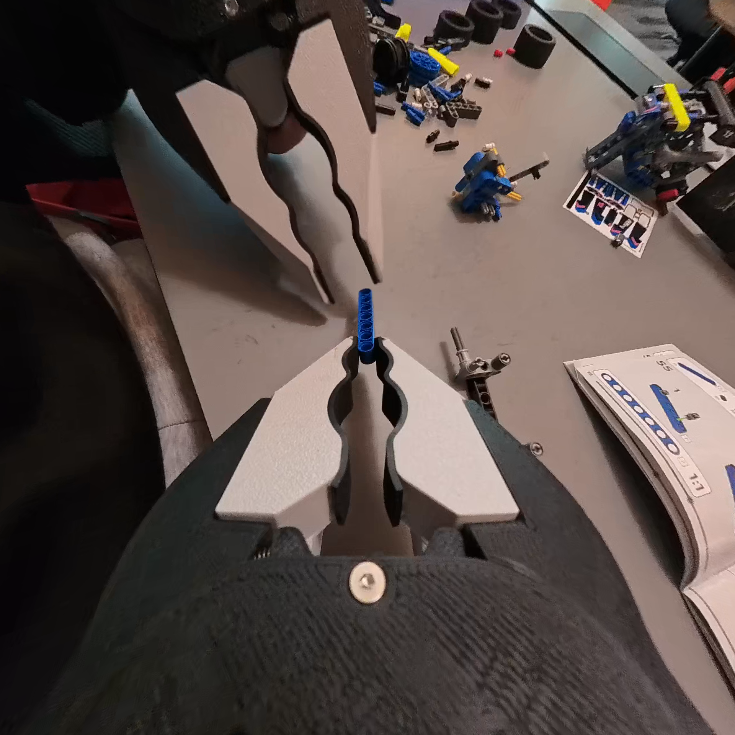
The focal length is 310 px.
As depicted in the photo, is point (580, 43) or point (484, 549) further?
point (580, 43)

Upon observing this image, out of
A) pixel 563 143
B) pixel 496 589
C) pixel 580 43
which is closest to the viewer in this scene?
pixel 496 589

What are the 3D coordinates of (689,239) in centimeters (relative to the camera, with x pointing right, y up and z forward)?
(30.7, 12.2, 29.4)

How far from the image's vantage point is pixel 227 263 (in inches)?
7.17

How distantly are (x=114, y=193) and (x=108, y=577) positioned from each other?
0.73 m

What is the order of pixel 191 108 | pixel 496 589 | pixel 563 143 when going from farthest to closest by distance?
pixel 563 143
pixel 191 108
pixel 496 589

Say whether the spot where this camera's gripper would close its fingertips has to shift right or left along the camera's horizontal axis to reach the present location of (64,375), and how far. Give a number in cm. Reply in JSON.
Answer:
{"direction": "left", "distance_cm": 13.5}

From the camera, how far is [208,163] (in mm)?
132

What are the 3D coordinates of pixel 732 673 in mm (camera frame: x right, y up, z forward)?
(174, -146, 147)

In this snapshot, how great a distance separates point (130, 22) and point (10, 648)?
220 mm

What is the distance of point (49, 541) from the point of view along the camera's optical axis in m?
0.11

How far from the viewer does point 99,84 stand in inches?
7.19

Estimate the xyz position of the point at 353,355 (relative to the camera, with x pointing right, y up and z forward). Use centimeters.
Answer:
(-0.6, 0.5, 12.4)

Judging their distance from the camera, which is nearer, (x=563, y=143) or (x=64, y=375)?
(x=64, y=375)

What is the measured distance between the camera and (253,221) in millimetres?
143

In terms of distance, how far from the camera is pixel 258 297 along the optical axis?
178 mm

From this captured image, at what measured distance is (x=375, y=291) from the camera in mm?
196

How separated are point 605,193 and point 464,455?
0.35 meters

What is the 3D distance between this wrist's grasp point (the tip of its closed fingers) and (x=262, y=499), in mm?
99

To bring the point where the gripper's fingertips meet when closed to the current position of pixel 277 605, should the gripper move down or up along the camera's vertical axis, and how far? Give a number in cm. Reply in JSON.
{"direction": "down", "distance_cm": 5.1}

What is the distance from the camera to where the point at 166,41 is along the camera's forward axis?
0.384 ft

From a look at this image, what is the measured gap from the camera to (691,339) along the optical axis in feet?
0.78

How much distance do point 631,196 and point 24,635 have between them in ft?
1.62

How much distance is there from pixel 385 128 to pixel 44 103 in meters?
0.23

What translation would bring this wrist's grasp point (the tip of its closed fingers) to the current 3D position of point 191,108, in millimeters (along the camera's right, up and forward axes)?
(-71, 91, -27)

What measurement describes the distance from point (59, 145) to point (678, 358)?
45.4cm

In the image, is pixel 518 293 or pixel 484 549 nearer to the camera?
pixel 484 549
